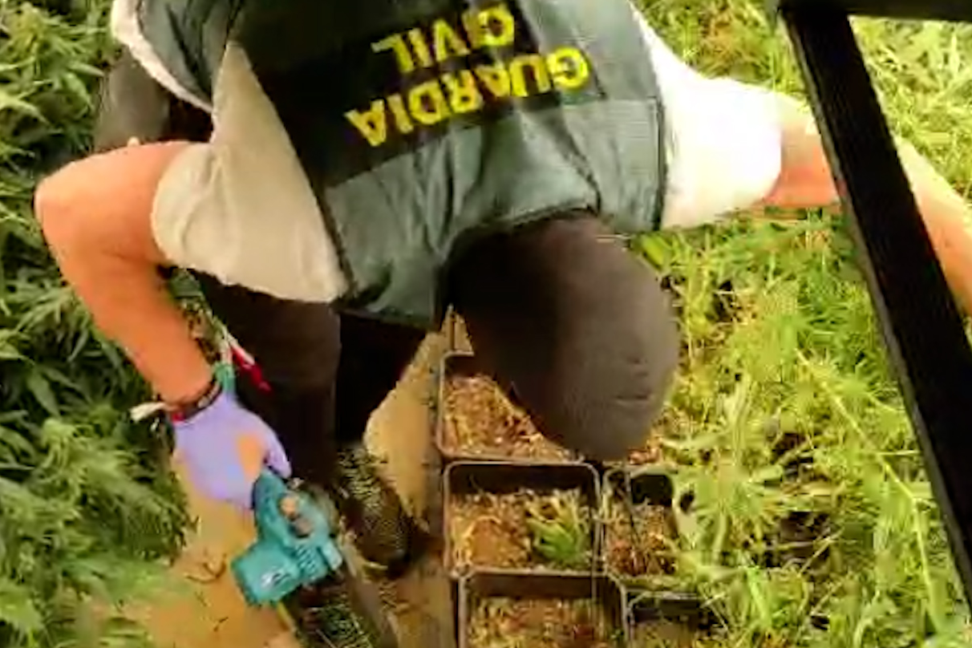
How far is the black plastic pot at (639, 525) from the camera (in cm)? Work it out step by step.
Edges: (640, 471), (640, 579)
Actual size: about 12.3 cm
Size in the image = 579 - 471 = 108 px
Focal length: about 1680 px
Distance from the camera = focal length * actual size / size in the image = 1680 * 12.3 / 108 = 191.3 cm
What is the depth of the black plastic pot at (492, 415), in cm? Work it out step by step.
Edges: (440, 453), (574, 454)
Actual size: about 16.5 cm
Size in the image = sqrt((574 - 440)^2 + (454 - 453)^2) = 134 px
Distance from the camera = focal length * actual size / size in the image = 1680 * 16.5 / 134 = 206.9 cm
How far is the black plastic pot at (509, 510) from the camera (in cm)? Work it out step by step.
Edges: (442, 516), (595, 516)
Actual size: about 17.9 cm
Size in the image = 595 - 442 = 153 px
Distance from the camera = focal length * actual size / size in the image = 1680 * 17.9 / 153 = 196.5 cm
